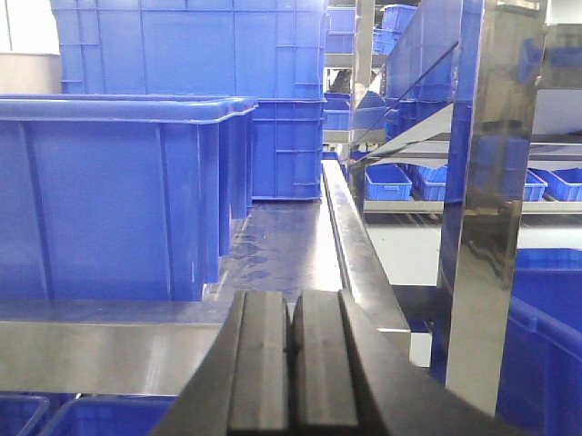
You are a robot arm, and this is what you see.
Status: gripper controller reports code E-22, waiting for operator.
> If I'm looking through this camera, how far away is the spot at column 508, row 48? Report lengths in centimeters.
26.9 cm
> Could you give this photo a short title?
Blue bins around a metal counter
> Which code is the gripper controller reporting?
The gripper controller is reporting code E-22.
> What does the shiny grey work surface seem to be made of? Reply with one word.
Metal
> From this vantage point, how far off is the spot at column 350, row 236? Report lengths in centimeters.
49.7 cm
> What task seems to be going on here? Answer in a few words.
Possibly handling or sorting plastic bins
